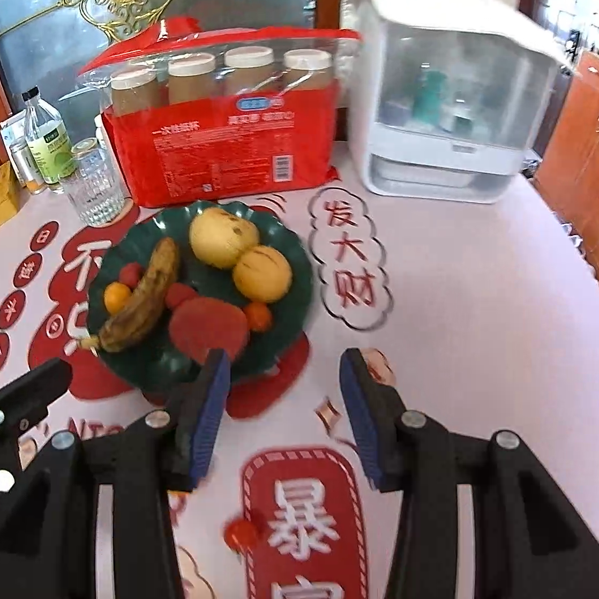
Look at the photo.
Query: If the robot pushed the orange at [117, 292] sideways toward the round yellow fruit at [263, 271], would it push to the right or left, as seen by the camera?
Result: right
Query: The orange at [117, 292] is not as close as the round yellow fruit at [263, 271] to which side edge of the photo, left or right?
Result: right
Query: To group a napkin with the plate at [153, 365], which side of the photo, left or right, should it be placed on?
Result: left
